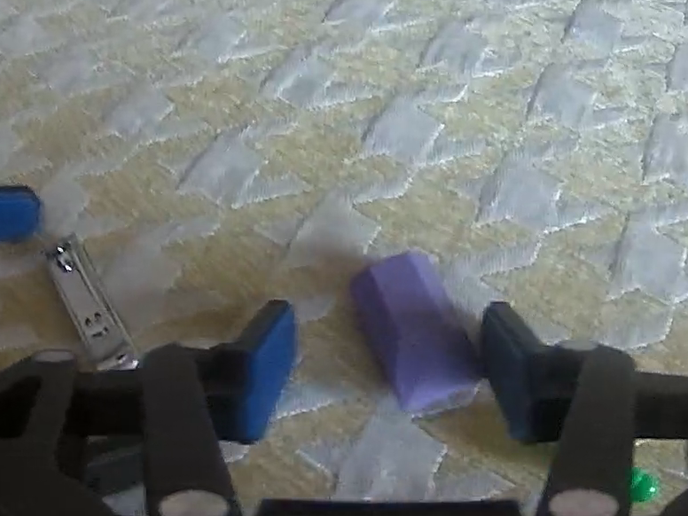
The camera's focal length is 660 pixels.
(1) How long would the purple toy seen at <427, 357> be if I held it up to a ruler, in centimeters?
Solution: 3.7 cm
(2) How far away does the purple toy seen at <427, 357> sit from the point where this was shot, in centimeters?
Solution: 14.6 cm
